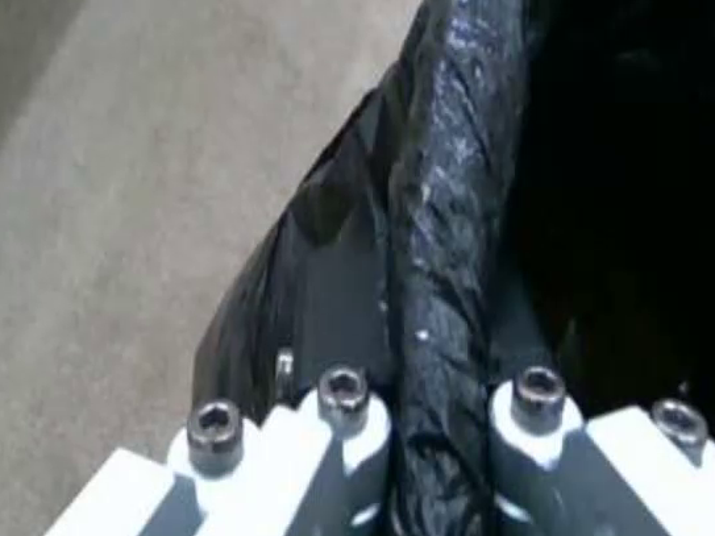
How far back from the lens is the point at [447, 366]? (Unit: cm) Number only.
9.6
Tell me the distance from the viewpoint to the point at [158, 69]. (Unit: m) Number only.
0.675
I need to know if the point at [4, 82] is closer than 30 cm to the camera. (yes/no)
No
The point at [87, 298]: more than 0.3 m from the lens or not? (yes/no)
Yes
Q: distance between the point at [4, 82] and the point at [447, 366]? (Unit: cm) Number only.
67.2
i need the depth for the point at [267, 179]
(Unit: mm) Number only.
631
